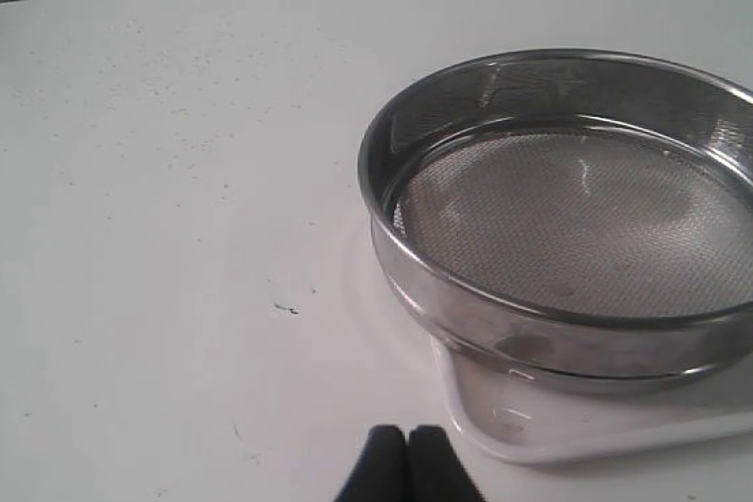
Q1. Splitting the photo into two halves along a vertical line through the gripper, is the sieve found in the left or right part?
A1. right

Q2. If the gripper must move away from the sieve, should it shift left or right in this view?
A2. left

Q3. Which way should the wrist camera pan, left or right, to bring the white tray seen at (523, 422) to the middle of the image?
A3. right

